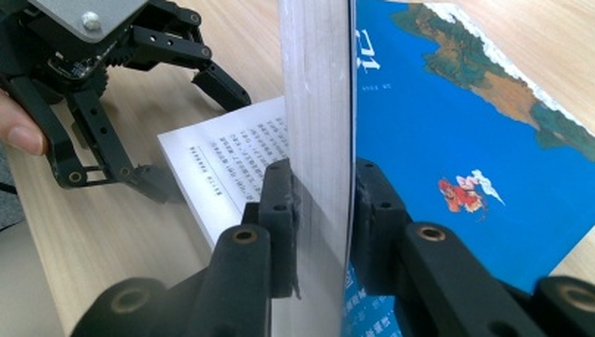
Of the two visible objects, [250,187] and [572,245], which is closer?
[250,187]

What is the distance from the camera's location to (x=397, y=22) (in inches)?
11.20

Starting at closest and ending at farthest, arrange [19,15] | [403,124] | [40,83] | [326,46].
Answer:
[326,46] → [19,15] → [40,83] → [403,124]

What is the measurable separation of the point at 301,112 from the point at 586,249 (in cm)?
23.1

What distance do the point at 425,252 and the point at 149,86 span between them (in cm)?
24.7

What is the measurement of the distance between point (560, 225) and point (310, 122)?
214 millimetres

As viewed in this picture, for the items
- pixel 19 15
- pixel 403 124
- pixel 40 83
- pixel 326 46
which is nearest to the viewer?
pixel 326 46

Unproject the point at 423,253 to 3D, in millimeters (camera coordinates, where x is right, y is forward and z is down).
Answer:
(25, 63, 17)

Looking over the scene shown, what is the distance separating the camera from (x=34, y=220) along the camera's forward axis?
19.9 cm

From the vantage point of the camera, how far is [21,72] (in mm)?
137

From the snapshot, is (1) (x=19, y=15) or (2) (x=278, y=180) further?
(1) (x=19, y=15)

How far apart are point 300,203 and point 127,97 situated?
0.21 m

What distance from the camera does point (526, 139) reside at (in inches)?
9.32

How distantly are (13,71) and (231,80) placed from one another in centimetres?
11.7

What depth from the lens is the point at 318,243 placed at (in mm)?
93

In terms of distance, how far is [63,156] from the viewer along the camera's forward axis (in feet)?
0.49

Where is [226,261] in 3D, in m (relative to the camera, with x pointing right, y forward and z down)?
(-0.014, 0.062, 0.018)

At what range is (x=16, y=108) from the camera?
138mm

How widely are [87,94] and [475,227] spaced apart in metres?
0.24

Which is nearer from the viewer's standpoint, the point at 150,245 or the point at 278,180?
the point at 278,180

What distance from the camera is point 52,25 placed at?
0.443 ft

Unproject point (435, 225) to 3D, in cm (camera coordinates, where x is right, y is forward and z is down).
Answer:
(3.1, 7.3, 1.3)

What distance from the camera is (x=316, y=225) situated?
92 millimetres
